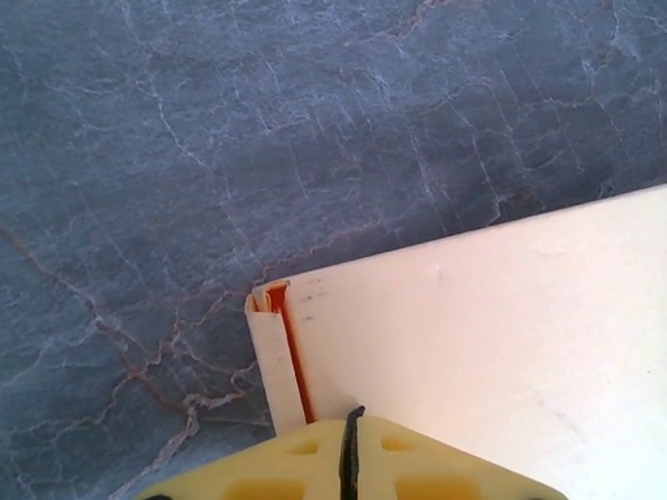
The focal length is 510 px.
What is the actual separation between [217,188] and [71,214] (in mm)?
34

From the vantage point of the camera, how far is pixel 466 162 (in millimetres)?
157

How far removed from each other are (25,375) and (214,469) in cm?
6.6

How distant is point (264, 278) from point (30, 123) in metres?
0.06

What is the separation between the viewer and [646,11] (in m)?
0.19

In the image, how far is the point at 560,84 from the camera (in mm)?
172

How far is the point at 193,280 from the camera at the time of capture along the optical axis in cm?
12.6

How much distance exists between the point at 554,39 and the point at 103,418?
0.18 metres

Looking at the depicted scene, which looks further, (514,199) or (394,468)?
(514,199)

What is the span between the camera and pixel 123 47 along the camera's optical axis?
12.3 cm

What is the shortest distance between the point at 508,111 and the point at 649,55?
0.07 m

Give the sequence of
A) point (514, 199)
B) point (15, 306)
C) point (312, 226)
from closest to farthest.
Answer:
1. point (15, 306)
2. point (312, 226)
3. point (514, 199)

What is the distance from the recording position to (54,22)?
4.65 inches

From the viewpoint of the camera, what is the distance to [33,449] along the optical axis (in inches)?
4.40

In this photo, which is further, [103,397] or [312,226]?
[312,226]

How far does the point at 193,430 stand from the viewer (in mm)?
124

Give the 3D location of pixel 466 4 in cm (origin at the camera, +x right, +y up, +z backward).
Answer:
(4.2, 7.7, -16.0)

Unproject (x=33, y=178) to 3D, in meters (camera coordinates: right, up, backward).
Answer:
(-0.067, 0.016, -0.115)

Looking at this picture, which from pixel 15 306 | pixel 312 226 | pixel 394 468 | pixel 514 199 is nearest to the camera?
pixel 394 468

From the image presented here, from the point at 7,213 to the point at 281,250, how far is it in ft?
0.20

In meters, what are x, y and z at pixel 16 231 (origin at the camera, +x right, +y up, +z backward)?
(-0.070, 0.004, -0.113)

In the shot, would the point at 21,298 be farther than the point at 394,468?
Yes

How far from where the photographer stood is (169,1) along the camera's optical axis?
0.418ft
